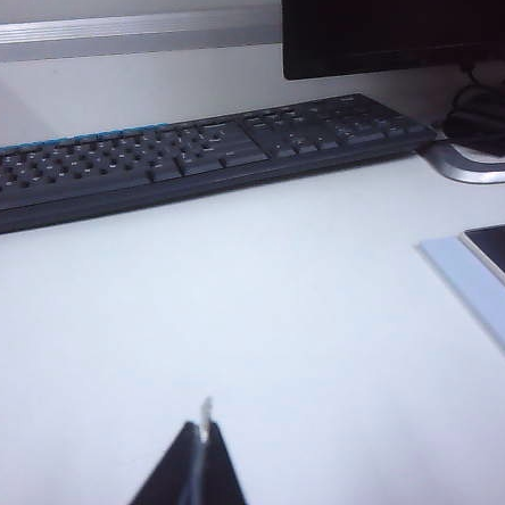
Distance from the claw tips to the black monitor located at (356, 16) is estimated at 35.7 centimetres.
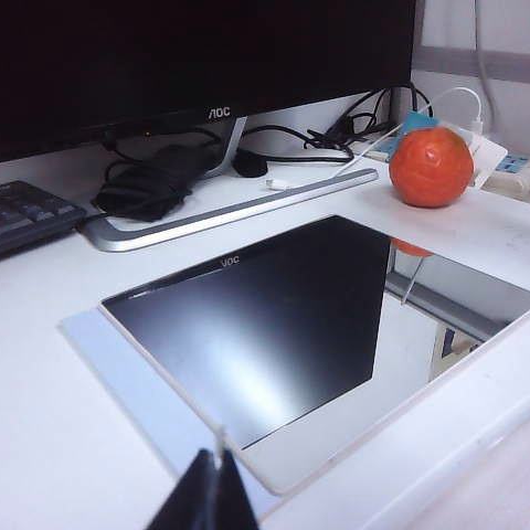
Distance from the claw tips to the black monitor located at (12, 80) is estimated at 37.8 centimetres.
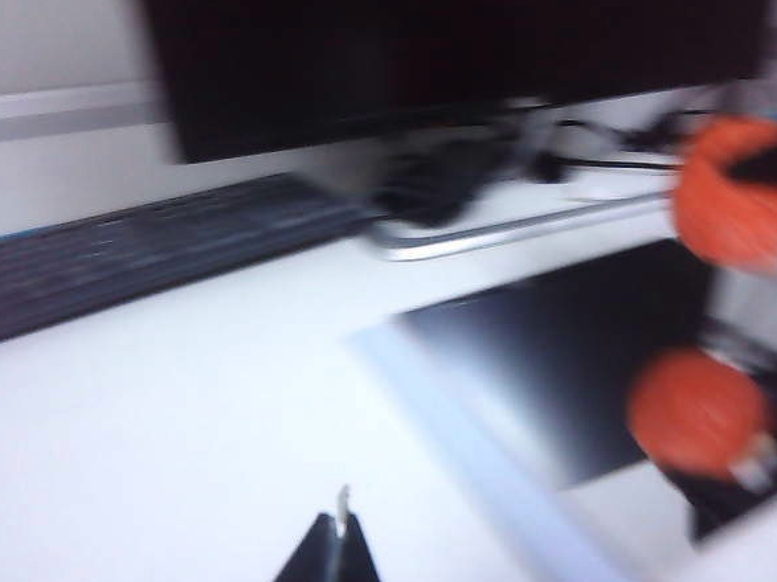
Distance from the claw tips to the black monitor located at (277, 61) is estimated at 36.0 centimetres.
